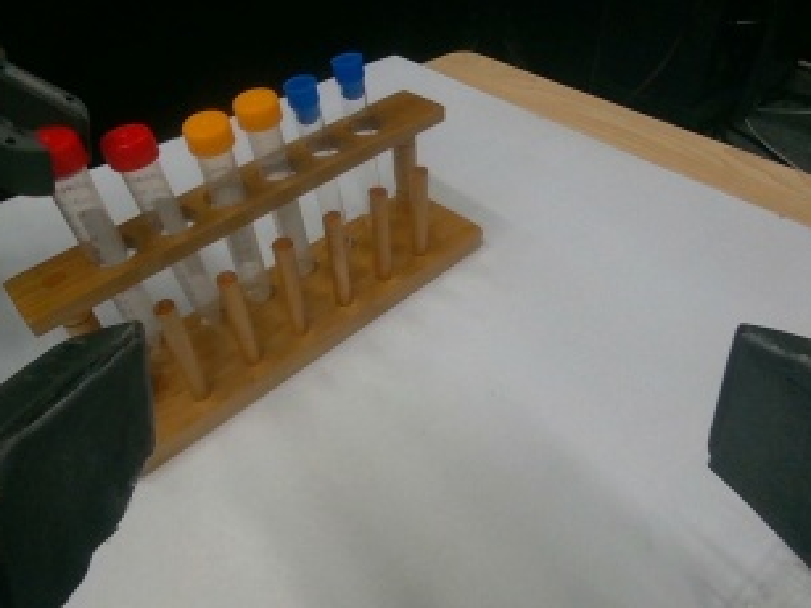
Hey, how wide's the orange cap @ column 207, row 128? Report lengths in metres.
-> 0.019 m
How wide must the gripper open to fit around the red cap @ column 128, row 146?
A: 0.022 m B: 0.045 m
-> A
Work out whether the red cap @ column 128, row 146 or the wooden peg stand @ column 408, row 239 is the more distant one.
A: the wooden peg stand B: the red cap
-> A
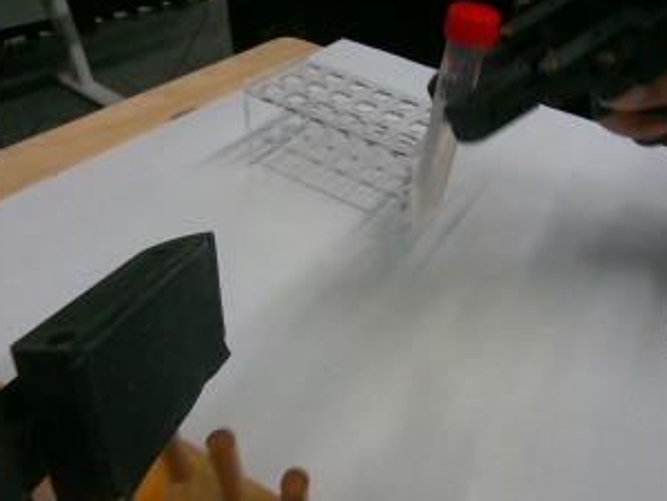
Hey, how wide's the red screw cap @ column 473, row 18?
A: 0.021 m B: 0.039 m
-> A
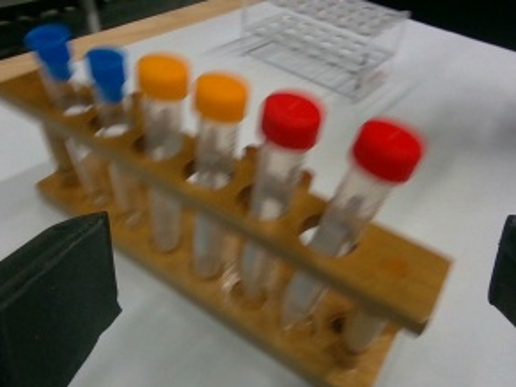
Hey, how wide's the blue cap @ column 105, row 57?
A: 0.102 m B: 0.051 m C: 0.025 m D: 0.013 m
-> D
